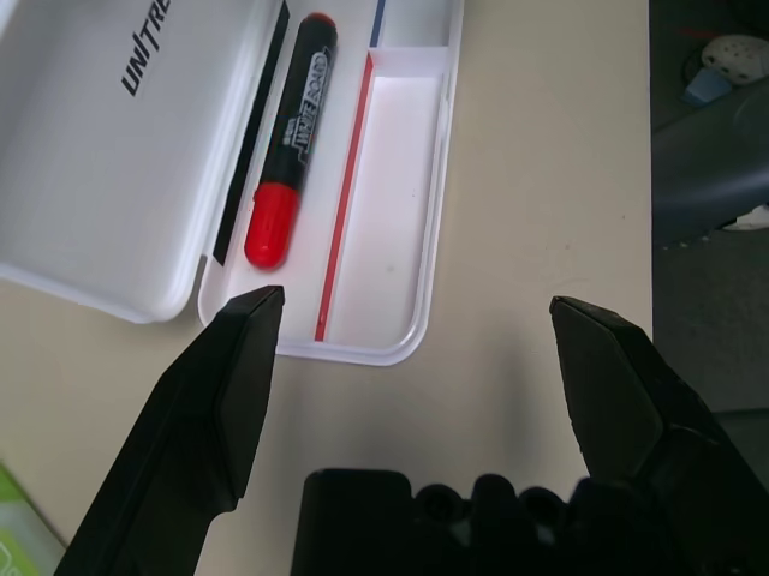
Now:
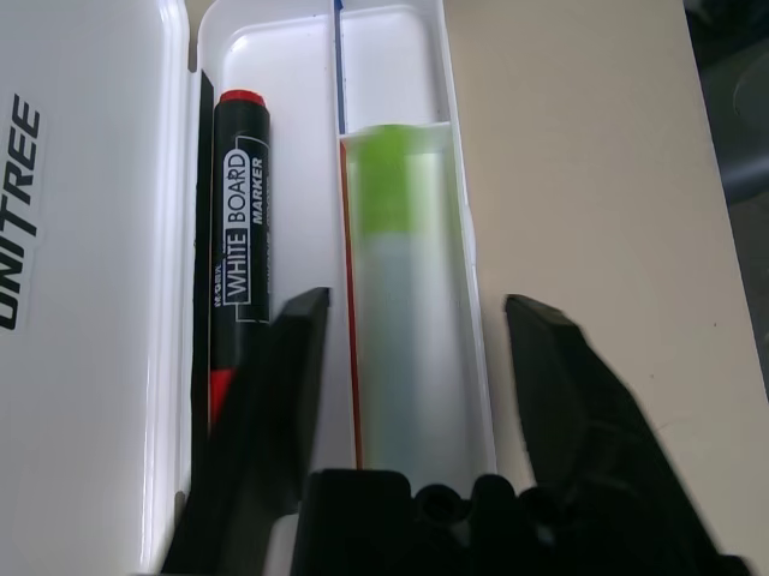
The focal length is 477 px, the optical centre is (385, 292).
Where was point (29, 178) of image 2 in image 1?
[162, 17]
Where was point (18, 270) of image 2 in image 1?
[144, 65]
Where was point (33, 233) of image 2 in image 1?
[156, 48]
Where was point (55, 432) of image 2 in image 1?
[140, 172]
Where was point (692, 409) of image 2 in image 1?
[601, 286]
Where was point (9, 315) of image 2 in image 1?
[133, 86]
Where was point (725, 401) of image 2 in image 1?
[627, 284]
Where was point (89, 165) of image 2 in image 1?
[198, 27]
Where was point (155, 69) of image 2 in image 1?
out of view
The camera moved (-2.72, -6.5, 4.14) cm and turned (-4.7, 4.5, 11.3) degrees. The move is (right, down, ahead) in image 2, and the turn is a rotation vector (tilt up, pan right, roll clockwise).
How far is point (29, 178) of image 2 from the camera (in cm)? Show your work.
Match in image 1: (162, 17)
Lens distortion: small
Without the rotation = (162, 17) rotated by (4.7, -4.5, -11.3) degrees = (42, 7)
Shift in y = 7 - 178 = -171 px
Pixels from centre = 7 - 292 = -285 px
Depth = (focal length × move down - pixels from centre × move ahead) / shift = (477 × (-6.5) - (-285) × 4.14) / (-171) = (-3100.5 - (-1179.9)) / (-171) = -1920.6 / (-171) = 11.2 cm
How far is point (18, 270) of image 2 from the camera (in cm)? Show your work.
Match in image 1: (144, 65)
Lens distortion: small
Without the rotation = (144, 65) rotated by (4.7, -4.5, -11.3) degrees = (35, 64)
Shift in y = 64 - 270 = -206 px
Pixels from centre = 64 - 292 = -228 px
Depth = (focal length × move down - pixels from centre × move ahead) / shift = (477 × (-6.5) - (-228) × 4.14) / (-206) = (-3100.5 - (-943.92)) / (-206) = -2156.58 / (-206) = 10.5 cm
